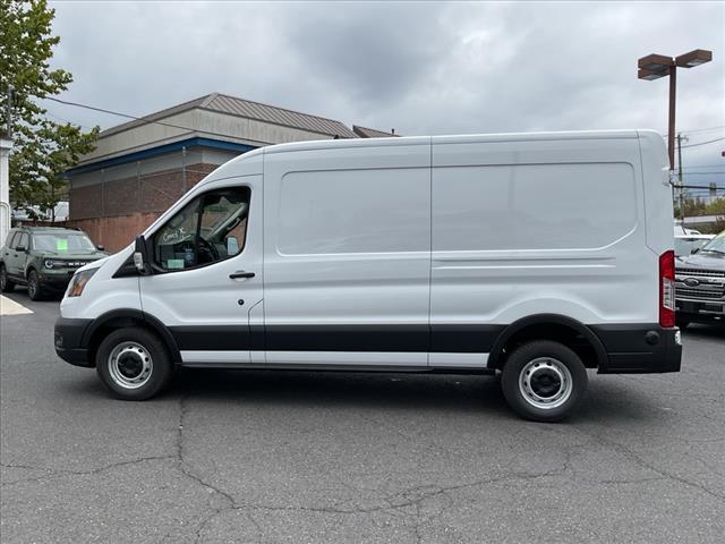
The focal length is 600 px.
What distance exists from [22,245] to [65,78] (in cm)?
1292

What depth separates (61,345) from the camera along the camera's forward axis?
18.9 feet

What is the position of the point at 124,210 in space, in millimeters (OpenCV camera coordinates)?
(-10777, -2790, 27297)

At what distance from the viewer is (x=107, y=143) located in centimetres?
2834

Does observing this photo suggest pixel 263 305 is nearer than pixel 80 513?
No

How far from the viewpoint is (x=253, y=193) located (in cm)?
543

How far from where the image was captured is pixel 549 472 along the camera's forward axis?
4.07 metres

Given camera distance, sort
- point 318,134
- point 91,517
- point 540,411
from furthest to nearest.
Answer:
1. point 318,134
2. point 540,411
3. point 91,517

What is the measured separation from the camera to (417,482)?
389cm

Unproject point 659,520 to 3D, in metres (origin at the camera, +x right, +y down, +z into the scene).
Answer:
(1.66, 1.39, 3.38)

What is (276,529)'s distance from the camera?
3.25 metres

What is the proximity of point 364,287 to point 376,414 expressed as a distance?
1.14 metres

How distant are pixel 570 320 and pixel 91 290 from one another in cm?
434

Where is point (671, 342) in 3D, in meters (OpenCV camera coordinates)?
(2.50, 0.57, 4.90)

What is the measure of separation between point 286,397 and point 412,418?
53.0 inches

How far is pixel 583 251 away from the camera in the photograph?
4914 mm

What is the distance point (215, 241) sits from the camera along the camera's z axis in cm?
556

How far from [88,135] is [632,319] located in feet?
89.4

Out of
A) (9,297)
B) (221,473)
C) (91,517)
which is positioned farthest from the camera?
(9,297)

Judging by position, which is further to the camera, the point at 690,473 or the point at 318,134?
the point at 318,134

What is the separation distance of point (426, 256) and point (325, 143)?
53.4 inches

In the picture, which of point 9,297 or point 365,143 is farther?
point 9,297

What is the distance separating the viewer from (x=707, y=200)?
71.7 m
